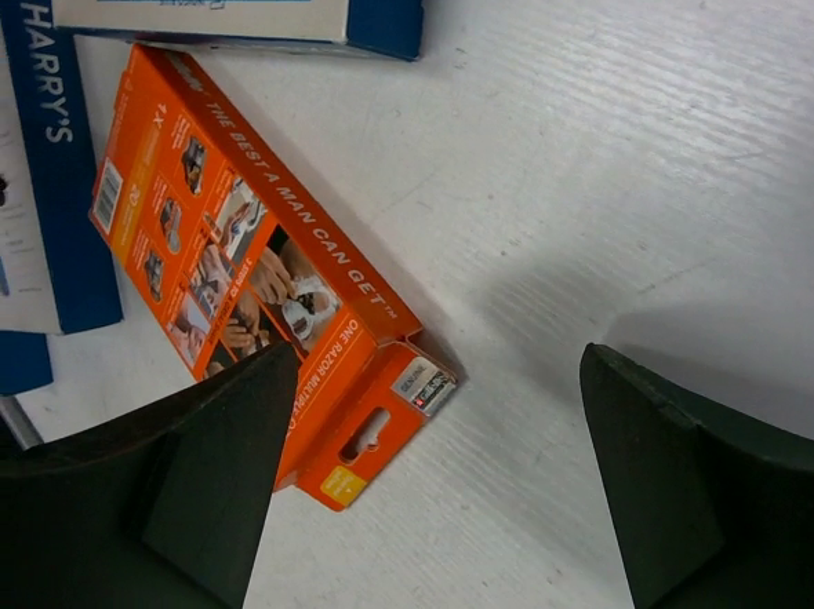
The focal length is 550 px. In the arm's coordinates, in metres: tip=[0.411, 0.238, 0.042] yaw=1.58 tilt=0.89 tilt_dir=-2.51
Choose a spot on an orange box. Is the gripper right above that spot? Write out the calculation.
Orange box: at (240, 265)
Spot straight below the gripper: (490, 319)
Gap right in the image: about -0.094 m
Gap up in the image: about 0.013 m
Image right, in the arm's axes = (cos(yaw), sin(yaw)) = (cos(1.58), sin(1.58)) = (-0.009, 1.000)
Image up, in the arm's axes = (-sin(yaw), cos(yaw)) = (-1.000, -0.009)
Move = gap right * image right + gap up * image up = -0.094 * (-0.009, 1.000) + 0.013 * (-1.000, -0.009) = (-0.012, -0.094) m
Target = tip + move = (0.411, 0.238) + (-0.012, -0.094) = (0.399, 0.144) m
Distance to move = sqrt((-0.012)^2 + (-0.094)^2) = 0.095 m
Lined up (within 0.02 m)? 0.095 >= 0.02, so no
